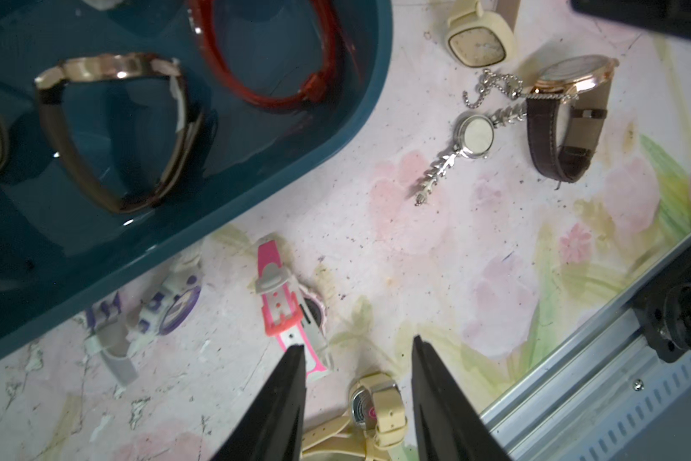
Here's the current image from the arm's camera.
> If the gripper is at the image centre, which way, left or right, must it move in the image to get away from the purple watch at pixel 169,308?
right
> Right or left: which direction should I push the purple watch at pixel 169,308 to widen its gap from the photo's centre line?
left
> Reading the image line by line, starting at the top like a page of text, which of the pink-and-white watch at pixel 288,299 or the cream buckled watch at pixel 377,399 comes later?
the cream buckled watch
